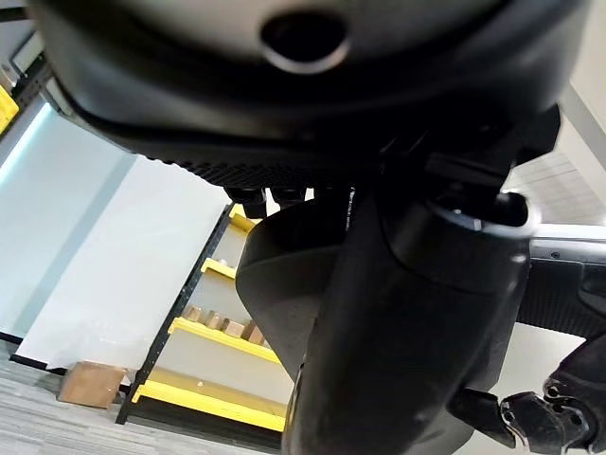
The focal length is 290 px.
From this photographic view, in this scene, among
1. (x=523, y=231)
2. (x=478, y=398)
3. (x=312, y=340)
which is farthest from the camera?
(x=478, y=398)

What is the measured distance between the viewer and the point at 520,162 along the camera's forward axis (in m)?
0.071

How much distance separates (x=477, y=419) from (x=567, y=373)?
0.078 m

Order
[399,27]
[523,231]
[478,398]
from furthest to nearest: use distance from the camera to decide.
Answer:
[478,398], [523,231], [399,27]

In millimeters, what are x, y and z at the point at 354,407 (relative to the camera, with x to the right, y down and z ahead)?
(12, 55, 94)

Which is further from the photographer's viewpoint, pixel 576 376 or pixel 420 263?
pixel 576 376

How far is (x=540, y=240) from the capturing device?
21.0 centimetres

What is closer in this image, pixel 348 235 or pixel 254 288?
pixel 348 235

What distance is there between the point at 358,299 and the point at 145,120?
0.066 meters

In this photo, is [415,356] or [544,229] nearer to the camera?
[415,356]

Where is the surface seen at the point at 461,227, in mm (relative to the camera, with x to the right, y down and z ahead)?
(34, -3, 68)

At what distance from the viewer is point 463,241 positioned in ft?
0.226

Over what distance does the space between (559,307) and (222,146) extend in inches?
9.61

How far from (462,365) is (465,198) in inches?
1.92

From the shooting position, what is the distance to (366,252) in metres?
0.077

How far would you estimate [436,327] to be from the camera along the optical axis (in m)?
0.079

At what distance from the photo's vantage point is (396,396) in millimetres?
91

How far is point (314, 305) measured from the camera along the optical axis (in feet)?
0.381

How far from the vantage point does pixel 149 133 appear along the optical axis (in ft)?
0.205

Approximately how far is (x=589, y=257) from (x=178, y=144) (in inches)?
9.73

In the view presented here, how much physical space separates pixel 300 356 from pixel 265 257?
0.197 ft

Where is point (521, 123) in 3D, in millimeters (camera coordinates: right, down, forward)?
(45, -25, 63)

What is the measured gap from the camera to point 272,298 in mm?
118
